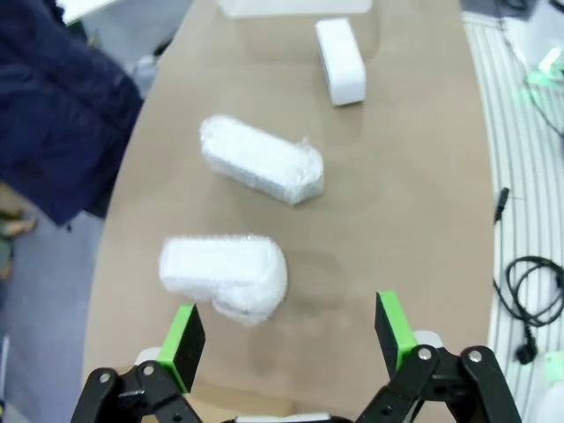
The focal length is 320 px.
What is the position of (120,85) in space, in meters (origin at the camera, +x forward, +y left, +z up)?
(0.605, 0.364, 0.291)

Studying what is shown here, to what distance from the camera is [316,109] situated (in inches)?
18.46

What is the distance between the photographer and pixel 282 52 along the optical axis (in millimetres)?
514

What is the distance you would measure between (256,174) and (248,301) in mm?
148

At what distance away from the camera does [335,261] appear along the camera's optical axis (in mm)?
403

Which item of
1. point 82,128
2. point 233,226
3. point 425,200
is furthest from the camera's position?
point 82,128

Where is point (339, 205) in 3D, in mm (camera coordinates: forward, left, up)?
(422, -74, 15)

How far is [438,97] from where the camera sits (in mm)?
436

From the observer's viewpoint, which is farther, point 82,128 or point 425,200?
point 82,128

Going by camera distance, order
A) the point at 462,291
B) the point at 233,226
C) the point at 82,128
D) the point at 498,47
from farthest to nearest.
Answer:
the point at 498,47 → the point at 82,128 → the point at 233,226 → the point at 462,291

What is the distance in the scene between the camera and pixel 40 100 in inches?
16.99

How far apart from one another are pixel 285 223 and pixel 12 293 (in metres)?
2.449

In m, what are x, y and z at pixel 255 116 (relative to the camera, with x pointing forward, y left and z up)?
(0.487, 0.046, 0.158)

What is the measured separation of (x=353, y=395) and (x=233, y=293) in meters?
0.200

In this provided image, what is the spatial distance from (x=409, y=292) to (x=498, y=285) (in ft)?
0.768

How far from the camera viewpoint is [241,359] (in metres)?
0.390

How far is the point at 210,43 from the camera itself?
0.558 meters

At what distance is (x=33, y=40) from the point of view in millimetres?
376

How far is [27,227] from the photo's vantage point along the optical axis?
1789 mm

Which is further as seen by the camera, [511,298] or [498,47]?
[498,47]

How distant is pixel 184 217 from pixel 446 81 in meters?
0.467

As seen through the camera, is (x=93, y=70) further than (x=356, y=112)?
Yes

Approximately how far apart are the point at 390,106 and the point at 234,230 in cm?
29.6
